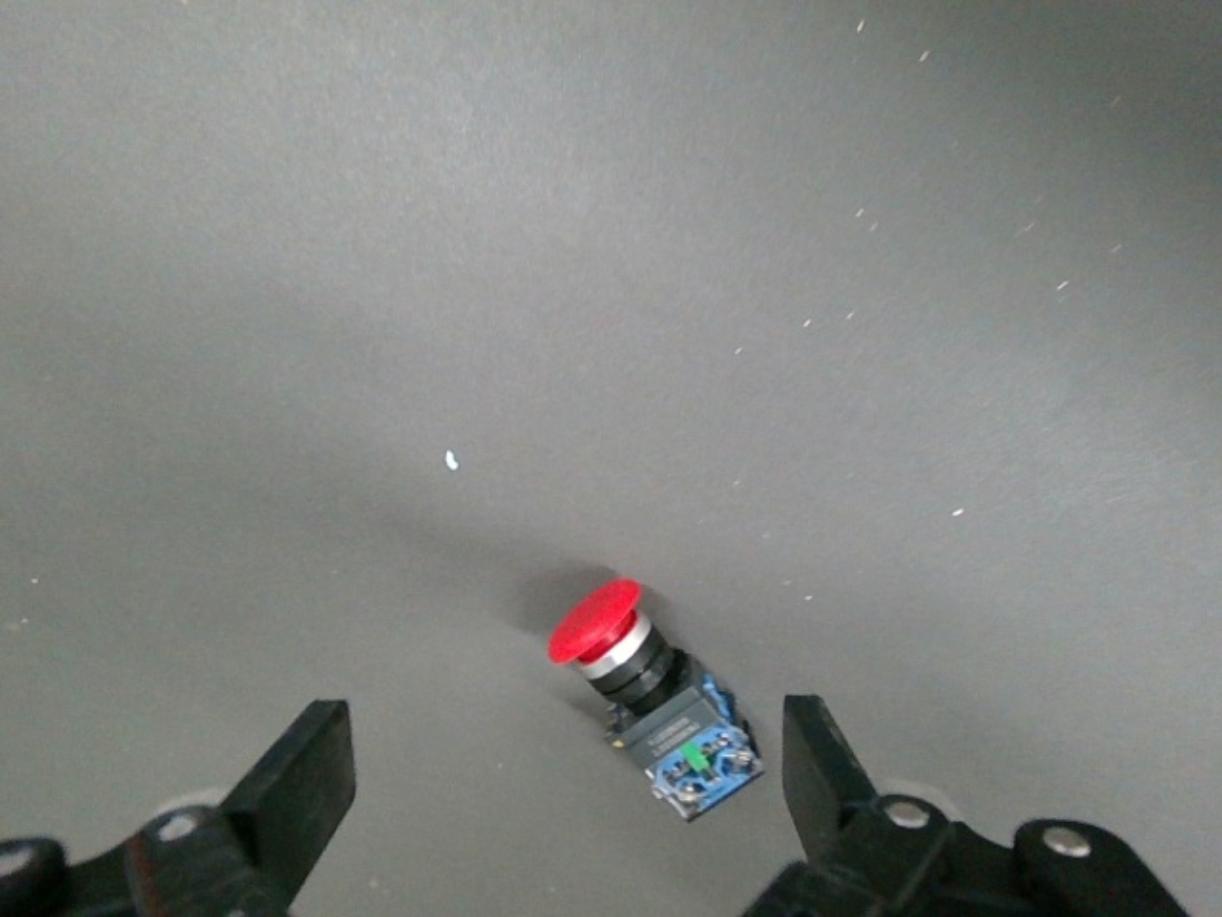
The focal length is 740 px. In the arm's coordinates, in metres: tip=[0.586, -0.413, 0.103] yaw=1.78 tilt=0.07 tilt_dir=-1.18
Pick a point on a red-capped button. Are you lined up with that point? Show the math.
Red-capped button: at (600, 621)
Going straight down, the gripper lands at: (601, 637)
Gap right in the picture ≈ -0.001 m
Gap up in the picture ≈ 0.004 m
Picture right, in the arm's axes = (cos(yaw), sin(yaw)) = (cos(1.78), sin(1.78)) = (-0.208, 0.978)
Picture up, in the arm's axes = (-sin(yaw), cos(yaw)) = (-0.978, -0.208)
Move = gap right × picture right + gap up × picture up = -0.001 × (-0.208, 0.978) + 0.004 × (-0.978, -0.208) = (-0.004, -0.002) m
New position = tip + move = (0.586, -0.413) + (-0.004, -0.002) = (0.582, -0.415) m
Distance to move = √((-0.004)² + (-0.002)²) = 0.004 m
Lined up (within 0.02 m)? 0.004 < 0.02, so yes
